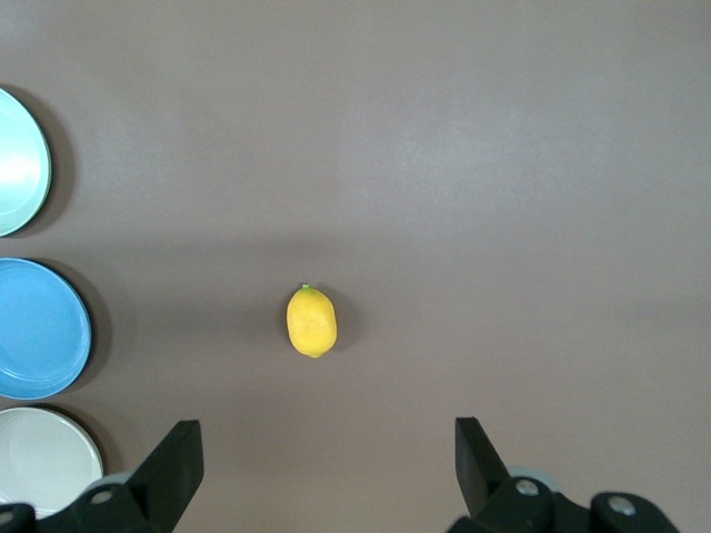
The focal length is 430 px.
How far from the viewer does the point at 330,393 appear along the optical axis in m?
0.597

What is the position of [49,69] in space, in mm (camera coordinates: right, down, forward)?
(-394, -254, 543)

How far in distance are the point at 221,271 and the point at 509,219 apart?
0.383 metres

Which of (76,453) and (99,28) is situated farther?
(76,453)

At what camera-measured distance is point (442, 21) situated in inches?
20.18

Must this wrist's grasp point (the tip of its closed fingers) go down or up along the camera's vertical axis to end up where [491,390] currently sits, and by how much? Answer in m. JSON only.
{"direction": "down", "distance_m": 0.107}

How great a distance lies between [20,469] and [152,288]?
1.122 feet

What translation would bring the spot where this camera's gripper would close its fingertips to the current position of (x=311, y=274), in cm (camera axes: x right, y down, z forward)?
(-5.1, -5.1, 40.7)

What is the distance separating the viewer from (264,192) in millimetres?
556

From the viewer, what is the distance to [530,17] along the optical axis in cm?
50.7

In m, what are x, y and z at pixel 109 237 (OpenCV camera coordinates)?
(-0.335, -0.042, 0.575)

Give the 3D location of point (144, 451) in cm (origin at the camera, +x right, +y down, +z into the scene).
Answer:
(-31.1, 26.7, 62.2)

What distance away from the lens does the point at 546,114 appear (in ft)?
1.720

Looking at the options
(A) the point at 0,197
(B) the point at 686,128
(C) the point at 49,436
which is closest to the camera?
(B) the point at 686,128

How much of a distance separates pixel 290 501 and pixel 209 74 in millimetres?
598

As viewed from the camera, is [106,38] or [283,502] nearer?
[106,38]

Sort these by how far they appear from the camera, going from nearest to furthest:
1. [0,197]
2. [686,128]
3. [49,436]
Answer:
[686,128], [0,197], [49,436]

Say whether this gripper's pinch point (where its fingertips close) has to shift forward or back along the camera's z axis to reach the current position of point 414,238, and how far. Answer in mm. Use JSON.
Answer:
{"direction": "forward", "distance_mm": 393}

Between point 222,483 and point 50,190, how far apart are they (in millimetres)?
474

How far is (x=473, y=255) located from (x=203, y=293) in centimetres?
36.3

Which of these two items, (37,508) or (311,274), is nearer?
(311,274)

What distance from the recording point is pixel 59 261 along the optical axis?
0.583 m

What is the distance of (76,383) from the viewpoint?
0.610 meters

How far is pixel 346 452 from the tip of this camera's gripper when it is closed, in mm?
490

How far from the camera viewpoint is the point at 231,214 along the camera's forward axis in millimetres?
563

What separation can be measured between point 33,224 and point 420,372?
56.2 centimetres

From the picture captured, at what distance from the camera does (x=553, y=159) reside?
0.532 m
